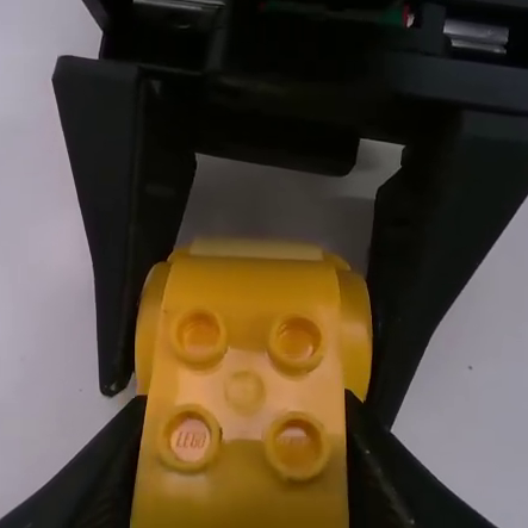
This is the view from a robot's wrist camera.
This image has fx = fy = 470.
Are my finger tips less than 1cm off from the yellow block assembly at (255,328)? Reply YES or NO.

NO

